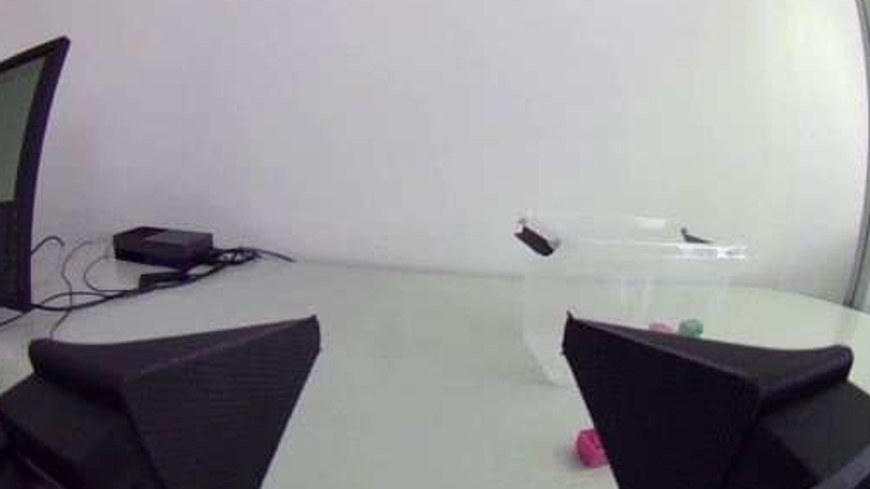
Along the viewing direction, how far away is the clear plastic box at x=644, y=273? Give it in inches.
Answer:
14.6
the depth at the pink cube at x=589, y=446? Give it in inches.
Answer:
10.9
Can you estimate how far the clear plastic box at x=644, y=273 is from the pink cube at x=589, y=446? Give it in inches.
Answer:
7.4
